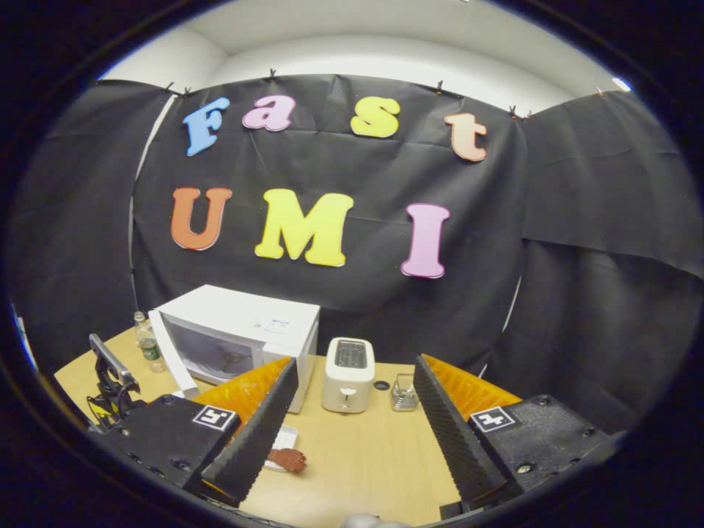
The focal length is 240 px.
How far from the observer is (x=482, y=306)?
0.857 meters

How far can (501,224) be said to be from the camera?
2.665 feet

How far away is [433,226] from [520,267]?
0.450 m

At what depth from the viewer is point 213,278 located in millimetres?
875

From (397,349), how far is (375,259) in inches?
16.90

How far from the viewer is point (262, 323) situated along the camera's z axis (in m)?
0.525

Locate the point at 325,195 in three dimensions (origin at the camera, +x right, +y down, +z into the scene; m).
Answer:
(-0.099, -0.299, 0.864)

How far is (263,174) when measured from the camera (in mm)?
840

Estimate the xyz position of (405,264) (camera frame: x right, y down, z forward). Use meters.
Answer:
(0.198, 0.001, 0.857)

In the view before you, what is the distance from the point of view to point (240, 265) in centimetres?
87.3

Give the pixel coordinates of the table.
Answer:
(355, 454)

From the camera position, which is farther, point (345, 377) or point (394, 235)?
point (394, 235)

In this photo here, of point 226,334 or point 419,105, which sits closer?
point 226,334

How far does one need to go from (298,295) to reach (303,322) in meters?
0.337

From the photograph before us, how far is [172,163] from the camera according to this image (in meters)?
0.807

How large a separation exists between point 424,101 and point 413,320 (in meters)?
1.110

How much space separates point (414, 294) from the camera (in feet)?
2.857

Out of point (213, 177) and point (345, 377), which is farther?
point (213, 177)
